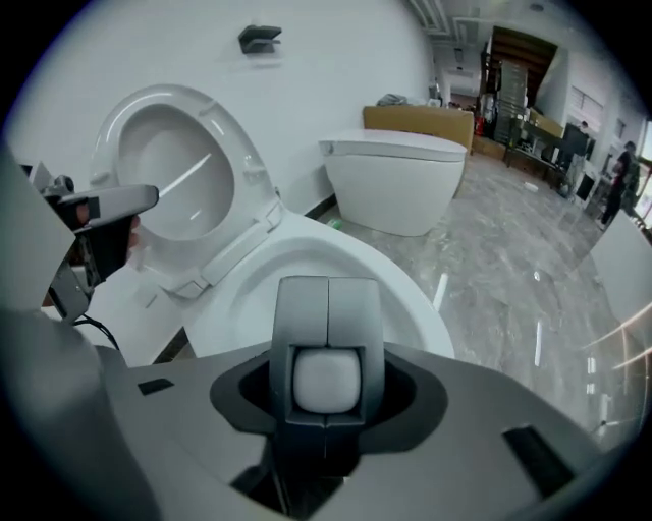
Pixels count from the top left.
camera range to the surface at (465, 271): 58.6 centimeters
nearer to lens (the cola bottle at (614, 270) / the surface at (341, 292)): not in this picture
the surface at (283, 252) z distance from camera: 36.0 centimeters
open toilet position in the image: (305, 250)
